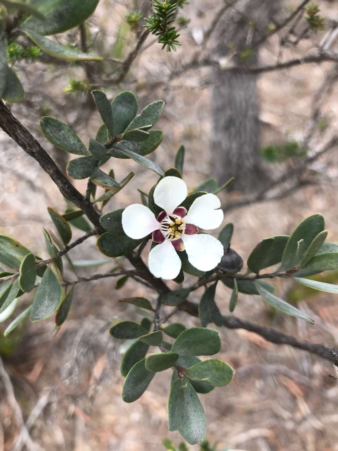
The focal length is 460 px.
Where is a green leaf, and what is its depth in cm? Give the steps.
Location: (60, 49)
Endpoints: (23, 30), (101, 60)
Size in the image = √((101 - 23)² + (60 - 30)²) = 84 px
Physical size ≈ 1.7 cm
Depth = focal length · physical size / size in the image = 460 · 1.7 / 84 = 9.3 cm
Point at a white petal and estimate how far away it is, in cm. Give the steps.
Location: (203, 250)
Endpoints: (183, 234), (218, 263)
Size in the image = √((218 - 183)² + (263 - 234)²) = 45 px
Physical size ≈ 1.1 cm
Depth = focal length · physical size / size in the image = 460 · 1.1 / 45 = 11.2 cm
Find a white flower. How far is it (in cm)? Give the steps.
Location: (177, 229)
Endpoints: (133, 204), (219, 260)
Size in the image = √((219 - 133)² + (260 - 204)²) = 103 px
Physical size ≈ 2.6 cm
Depth = focal length · physical size / size in the image = 460 · 2.6 / 103 = 11.6 cm
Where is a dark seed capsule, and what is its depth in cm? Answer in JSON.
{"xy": [230, 262], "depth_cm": 13.5}
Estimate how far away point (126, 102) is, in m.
0.12
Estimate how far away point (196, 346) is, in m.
0.12
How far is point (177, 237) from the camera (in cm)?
11.9
